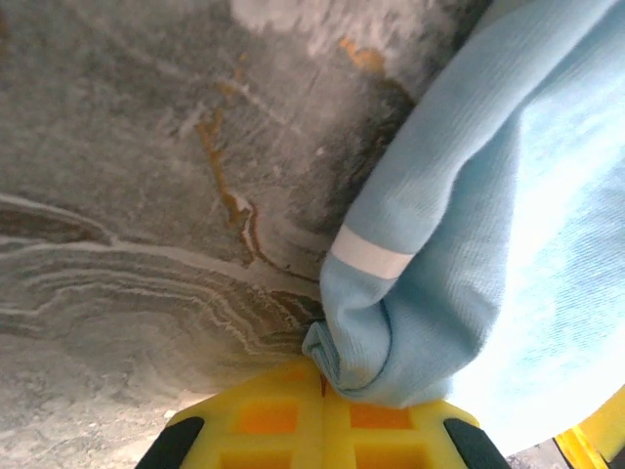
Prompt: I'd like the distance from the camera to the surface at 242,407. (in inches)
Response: 2.7 inches.

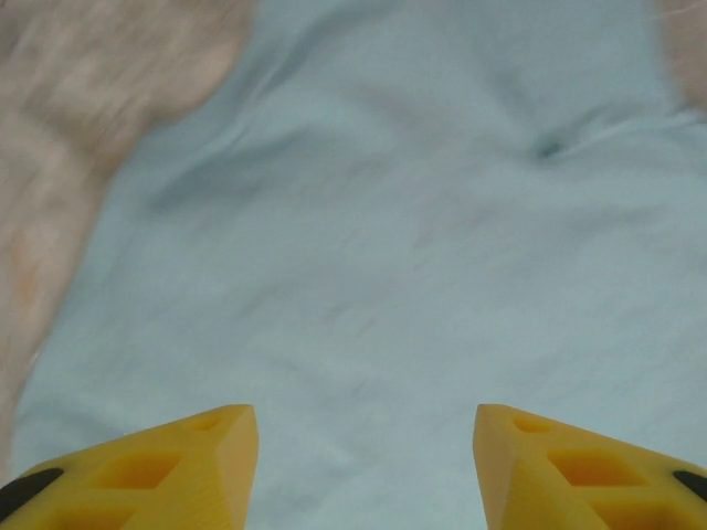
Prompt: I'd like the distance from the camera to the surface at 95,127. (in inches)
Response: 9.2 inches.

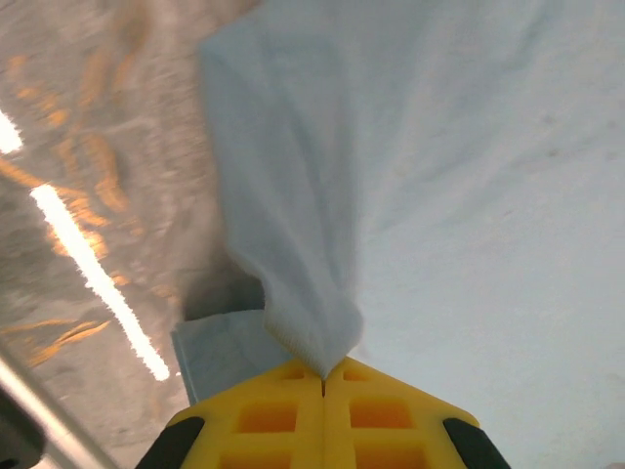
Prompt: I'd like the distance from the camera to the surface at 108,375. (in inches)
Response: 8.1 inches.

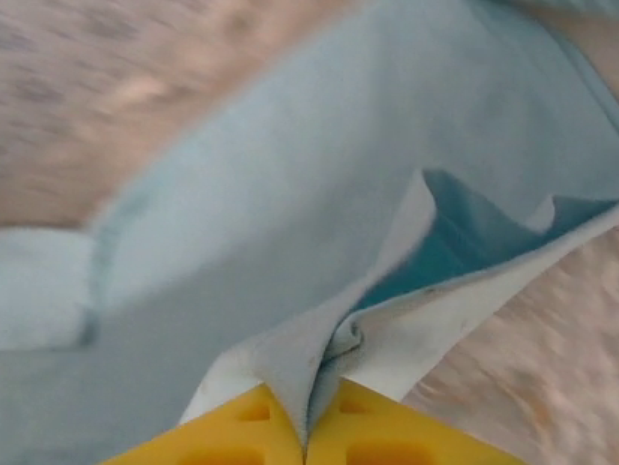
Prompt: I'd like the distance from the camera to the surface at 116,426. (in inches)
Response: 19.3 inches.

